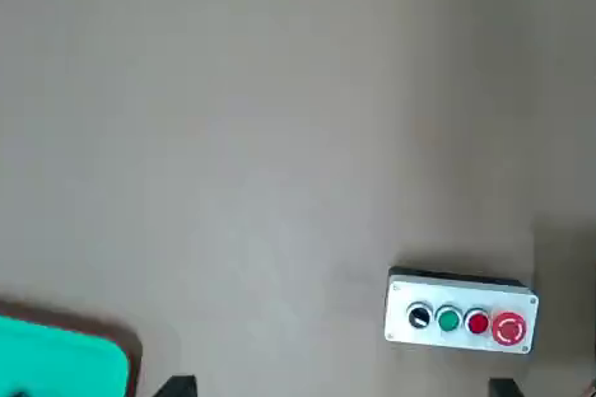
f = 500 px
Operator: Estimate the red button located at (507,326)'s real width, not how big it looks in the image. (Unit: cm) Format: JSON
Robot: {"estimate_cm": 3.5}
Operator: Tell me the distance from the camera to the green button located at (448,317). (Unit: cm) Format: JSON
Robot: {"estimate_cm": 55.3}
Operator: Please give distance of the red button located at (507,326) from the green button located at (448,317). (Unit: cm) Format: JSON
Robot: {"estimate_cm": 6.5}
